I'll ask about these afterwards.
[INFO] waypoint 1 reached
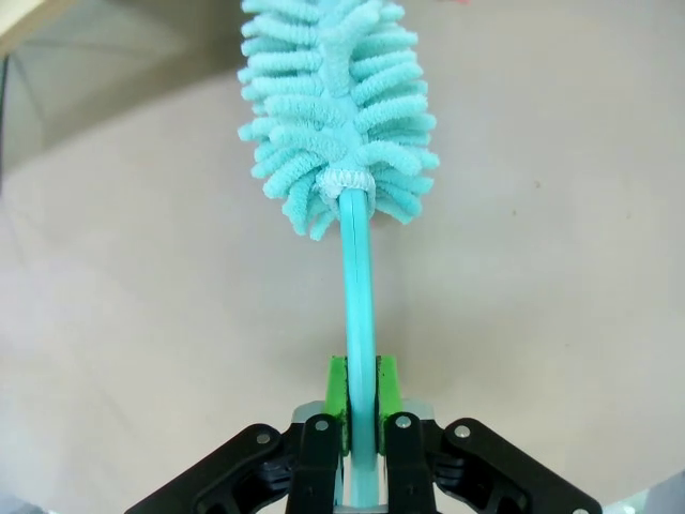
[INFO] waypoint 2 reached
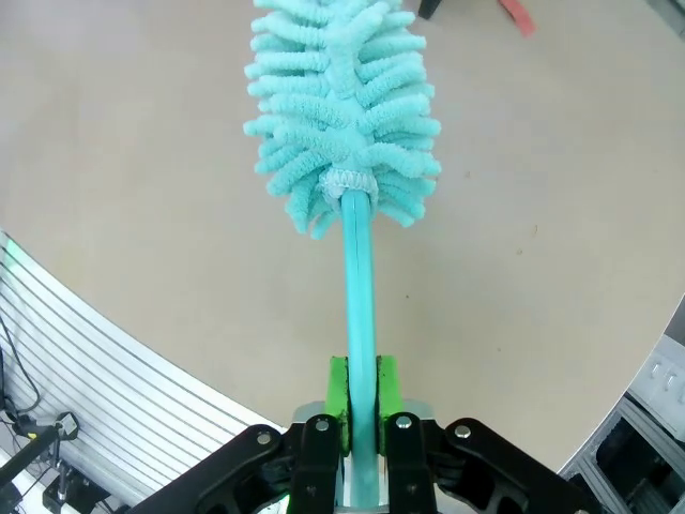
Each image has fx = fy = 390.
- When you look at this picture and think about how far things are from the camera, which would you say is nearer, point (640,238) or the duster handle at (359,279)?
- the duster handle at (359,279)
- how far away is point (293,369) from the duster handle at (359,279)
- roughly 25.1 cm
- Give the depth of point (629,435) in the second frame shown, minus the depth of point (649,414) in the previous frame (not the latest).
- 80.5 cm
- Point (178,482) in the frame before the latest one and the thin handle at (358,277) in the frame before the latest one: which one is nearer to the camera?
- point (178,482) in the frame before the latest one
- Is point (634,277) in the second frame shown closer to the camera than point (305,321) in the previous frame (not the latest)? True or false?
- false
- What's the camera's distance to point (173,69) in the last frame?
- roughly 29.6 cm
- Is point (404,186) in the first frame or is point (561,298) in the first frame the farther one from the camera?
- point (561,298) in the first frame
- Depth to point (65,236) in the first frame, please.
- roughly 28.3 cm
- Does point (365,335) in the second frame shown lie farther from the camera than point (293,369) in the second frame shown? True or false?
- false
